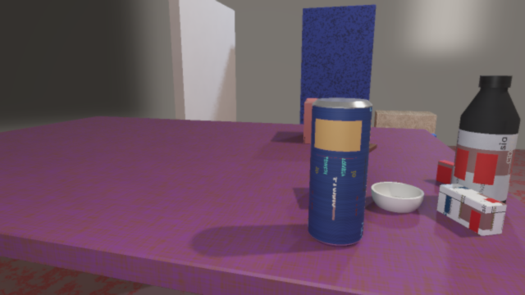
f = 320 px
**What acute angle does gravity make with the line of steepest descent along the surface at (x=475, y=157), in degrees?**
0

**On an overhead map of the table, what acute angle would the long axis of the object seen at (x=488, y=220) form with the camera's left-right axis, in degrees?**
79

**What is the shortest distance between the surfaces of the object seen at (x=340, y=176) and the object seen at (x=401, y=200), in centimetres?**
6

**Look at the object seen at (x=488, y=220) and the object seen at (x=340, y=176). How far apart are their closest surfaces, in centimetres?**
12

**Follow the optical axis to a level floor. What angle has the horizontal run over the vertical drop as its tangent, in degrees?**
77

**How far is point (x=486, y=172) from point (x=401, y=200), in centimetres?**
10

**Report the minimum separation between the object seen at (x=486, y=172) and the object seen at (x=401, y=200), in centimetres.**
4

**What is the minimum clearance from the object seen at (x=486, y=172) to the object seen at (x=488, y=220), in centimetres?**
1

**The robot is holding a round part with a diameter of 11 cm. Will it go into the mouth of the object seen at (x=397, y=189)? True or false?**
False

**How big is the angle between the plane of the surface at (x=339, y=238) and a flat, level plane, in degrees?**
90

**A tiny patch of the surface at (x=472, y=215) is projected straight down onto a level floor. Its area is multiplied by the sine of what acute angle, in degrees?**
0

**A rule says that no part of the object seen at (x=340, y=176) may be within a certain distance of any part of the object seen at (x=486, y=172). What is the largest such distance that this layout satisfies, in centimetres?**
15

